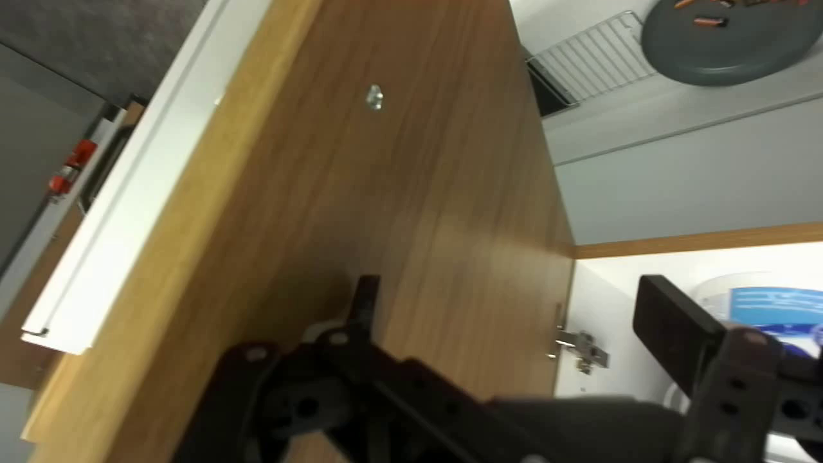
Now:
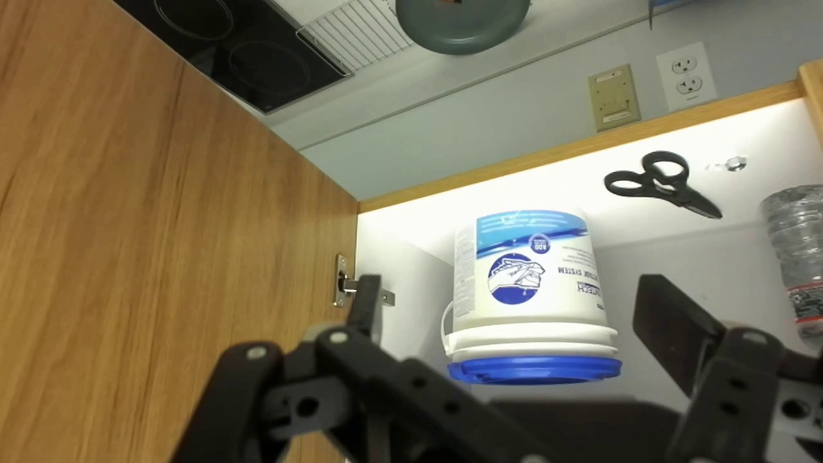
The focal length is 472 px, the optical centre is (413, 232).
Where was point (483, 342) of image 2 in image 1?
hidden
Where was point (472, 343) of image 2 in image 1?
hidden
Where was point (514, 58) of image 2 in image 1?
[791, 91]
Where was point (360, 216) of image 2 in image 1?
[578, 262]
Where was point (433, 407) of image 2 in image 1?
on the gripper
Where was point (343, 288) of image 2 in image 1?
[555, 339]
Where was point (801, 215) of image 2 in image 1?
out of view
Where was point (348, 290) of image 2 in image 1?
[560, 341]
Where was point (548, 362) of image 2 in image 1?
out of view
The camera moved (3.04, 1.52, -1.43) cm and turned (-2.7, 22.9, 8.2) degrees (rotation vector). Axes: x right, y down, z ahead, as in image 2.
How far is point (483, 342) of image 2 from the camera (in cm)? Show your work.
Same point in image 1: hidden, so can't triangulate
Estimated depth ≈ 44.5 cm
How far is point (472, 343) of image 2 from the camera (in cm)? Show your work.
Same point in image 1: hidden, so can't triangulate
Estimated depth ≈ 45.1 cm
